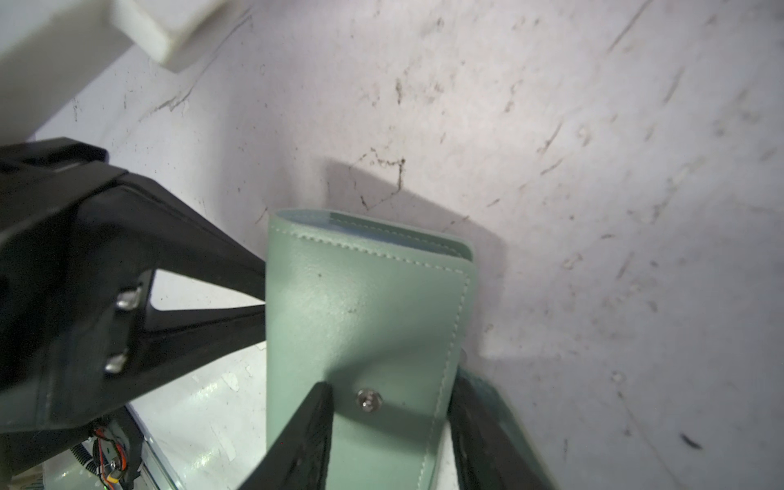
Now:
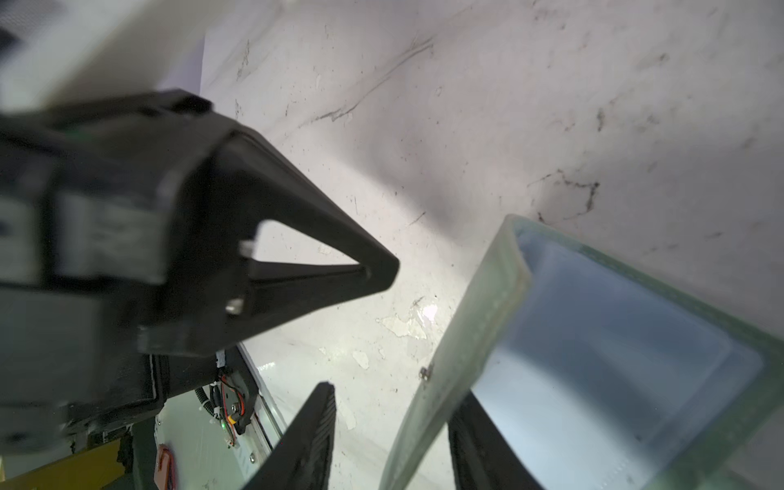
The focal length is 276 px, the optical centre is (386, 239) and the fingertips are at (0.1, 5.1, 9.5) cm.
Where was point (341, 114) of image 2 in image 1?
[177, 103]
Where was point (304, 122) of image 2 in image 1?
[143, 115]
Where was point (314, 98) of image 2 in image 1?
[149, 85]
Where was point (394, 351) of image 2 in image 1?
[259, 368]
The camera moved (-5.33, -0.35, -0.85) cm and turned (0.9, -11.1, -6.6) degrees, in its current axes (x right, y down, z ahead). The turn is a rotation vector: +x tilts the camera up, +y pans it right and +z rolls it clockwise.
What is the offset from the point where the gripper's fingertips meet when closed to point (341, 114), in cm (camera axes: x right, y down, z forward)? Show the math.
Match in image 1: (177, 103)
Lens distortion: small
Without the rotation = (177, 103) rotated by (-0.9, 11.1, 6.6) degrees = (266, 105)
Disparity in x = 266 - 341 = -75 px
Pixels from centre = 266 - 386 = -120 px
Depth = (focal length * move right - pixels from centre * move ahead) / disparity = (276 * (-5.33) - (-120) * (-0.85)) / (-75) = (-1471.08 - 102) / (-75) = -1573.08 / (-75) = 21.0 cm
Right of the camera ≈ -3.5 cm
Down from the camera ≈ -8.8 cm
Offset = (right, down, depth) - fingertips = (-3.5, -8.8, 21.0) - (0.1, 5.1, 9.5) = (-3.6, -13.9, 11.5) cm
Between the fingers? no
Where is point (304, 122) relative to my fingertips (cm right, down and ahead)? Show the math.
Match in image 1: (143, 115)
Lens distortion: small
Without the rotation = (143, 115) rotated by (-0.9, 11.1, 6.6) degrees = (239, 115)
Disparity in x = 239 - 304 = -65 px
Pixels from centre = 239 - 386 = -147 px
Depth = (focal length * move right - pixels from centre * move ahead) / disparity = (276 * (-5.33) - (-147) * (-0.85)) / (-65) = (-1471.08 - 124.95) / (-65) = -1596.03 / (-65) = 24.6 cm
Right of the camera ≈ -7.3 cm
Down from the camera ≈ -9.7 cm
Offset = (right, down, depth) - fingertips = (-7.3, -9.7, 24.6) - (0.1, 5.1, 9.5) = (-7.4, -14.8, 15.1) cm
Between the fingers? no
